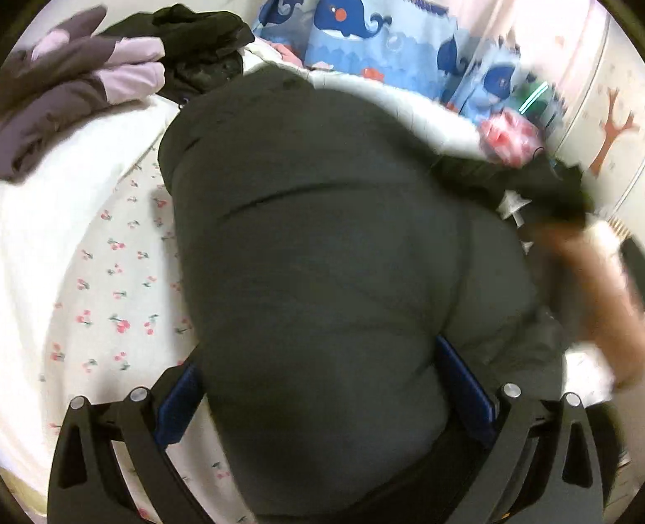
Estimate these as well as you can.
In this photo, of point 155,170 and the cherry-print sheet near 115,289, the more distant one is point 155,170.
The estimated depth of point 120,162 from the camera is 223mm.
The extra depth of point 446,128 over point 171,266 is 508mm.
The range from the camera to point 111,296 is 160mm.
